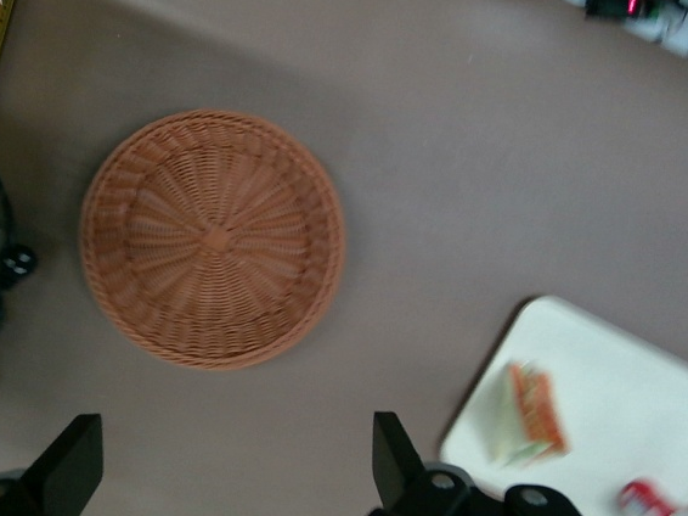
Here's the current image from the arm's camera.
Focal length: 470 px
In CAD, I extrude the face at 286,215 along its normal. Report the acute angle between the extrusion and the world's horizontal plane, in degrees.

85 degrees

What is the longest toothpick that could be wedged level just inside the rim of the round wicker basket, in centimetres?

28 centimetres

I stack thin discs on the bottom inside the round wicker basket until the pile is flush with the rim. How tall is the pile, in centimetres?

4 centimetres

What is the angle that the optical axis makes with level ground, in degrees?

76 degrees

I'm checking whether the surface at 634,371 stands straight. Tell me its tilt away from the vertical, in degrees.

90 degrees

